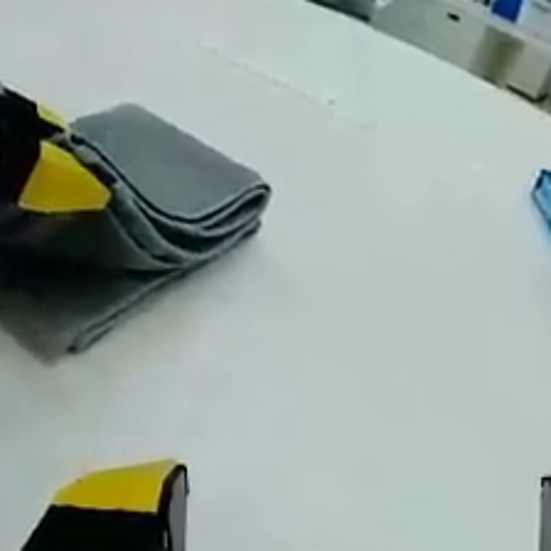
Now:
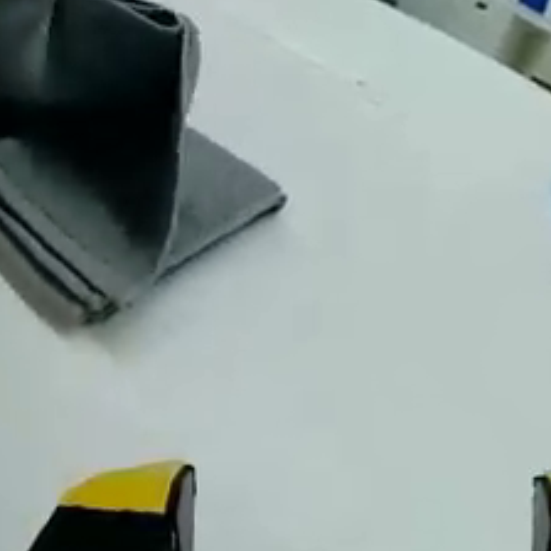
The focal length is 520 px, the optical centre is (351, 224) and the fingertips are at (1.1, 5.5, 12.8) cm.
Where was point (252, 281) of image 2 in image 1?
[235, 300]
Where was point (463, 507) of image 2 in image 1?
[455, 513]
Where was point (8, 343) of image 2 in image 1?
out of view
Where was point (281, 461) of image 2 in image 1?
[272, 471]
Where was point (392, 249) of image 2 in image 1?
[371, 264]
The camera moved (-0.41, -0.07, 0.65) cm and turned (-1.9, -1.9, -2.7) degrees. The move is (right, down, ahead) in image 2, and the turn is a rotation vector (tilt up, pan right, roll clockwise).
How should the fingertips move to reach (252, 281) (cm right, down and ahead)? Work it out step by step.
Match in image 1: (235, 300)
Lens distortion: small
With the camera's turn undone = (235, 300) rotated by (1.9, 1.9, 2.7) degrees = (250, 277)
Disparity in y = 277 − 281 = -4 px, too small to triangulate
Estimated depth ≈ 31.5 cm
Right of the camera ≈ -6.2 cm
Down from the camera ≈ 3.5 cm
Offset = (right, down, depth) − fingertips = (-6.2, 3.5, 31.5) − (1.1, 5.5, 12.8) = (-7.3, -2.0, 18.7) cm
Would closing now pinch that exact spot? no
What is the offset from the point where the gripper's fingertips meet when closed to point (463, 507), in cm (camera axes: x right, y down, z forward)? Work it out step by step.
Match in image 1: (455, 513)
Lens distortion: too large to triangulate
Estimated depth ≈ 23.4 cm
Right of the camera ≈ 5.7 cm
Down from the camera ≈ 14.5 cm
Offset = (right, down, depth) − fingertips = (5.7, 14.5, 23.4) − (1.1, 5.5, 12.8) = (4.6, 9.0, 10.6) cm
Would closing now pinch that exact spot? no
